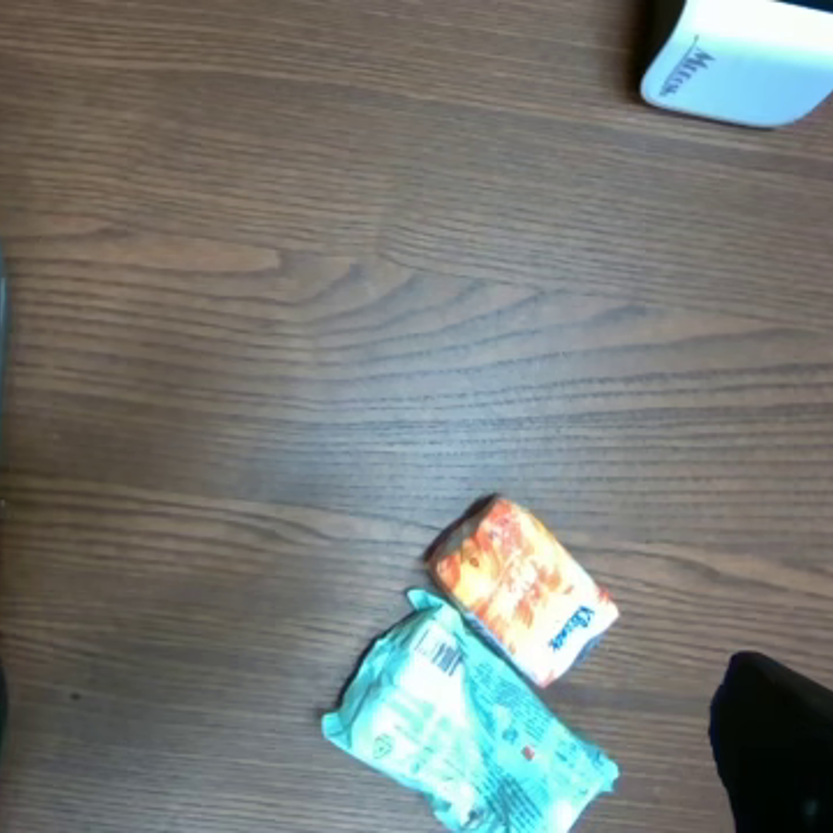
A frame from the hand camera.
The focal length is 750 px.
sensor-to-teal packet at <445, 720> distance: 33.6 cm
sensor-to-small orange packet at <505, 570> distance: 33.8 cm
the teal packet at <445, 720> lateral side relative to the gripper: Right
